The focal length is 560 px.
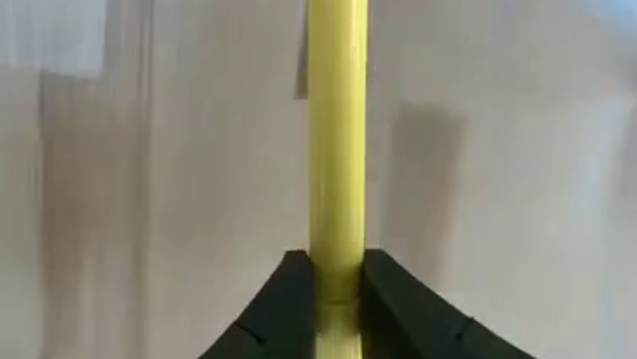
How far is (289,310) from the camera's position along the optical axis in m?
0.077

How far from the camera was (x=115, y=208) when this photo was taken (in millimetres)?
131

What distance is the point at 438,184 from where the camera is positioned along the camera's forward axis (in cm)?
14.5

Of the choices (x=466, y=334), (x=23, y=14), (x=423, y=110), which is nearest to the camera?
(x=466, y=334)

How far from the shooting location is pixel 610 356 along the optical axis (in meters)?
0.166

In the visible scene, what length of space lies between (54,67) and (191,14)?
33 millimetres

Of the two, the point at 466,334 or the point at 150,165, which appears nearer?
the point at 466,334

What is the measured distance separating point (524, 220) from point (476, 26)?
0.173 feet

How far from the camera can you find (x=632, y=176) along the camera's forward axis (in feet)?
0.508

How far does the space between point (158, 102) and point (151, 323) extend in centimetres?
5.5

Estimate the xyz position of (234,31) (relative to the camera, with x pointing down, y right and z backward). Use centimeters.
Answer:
(-3.4, -1.9, -12.8)

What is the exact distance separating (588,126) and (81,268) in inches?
5.27

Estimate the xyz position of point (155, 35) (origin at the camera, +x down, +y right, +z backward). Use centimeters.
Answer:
(-3.2, -3.7, -12.5)

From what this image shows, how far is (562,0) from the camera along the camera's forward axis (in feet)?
0.461

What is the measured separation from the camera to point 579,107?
0.484ft

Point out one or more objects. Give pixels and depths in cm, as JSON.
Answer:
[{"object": "yellow pencil", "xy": [333, 85], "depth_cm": 9.9}]

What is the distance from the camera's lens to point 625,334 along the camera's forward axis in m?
0.166
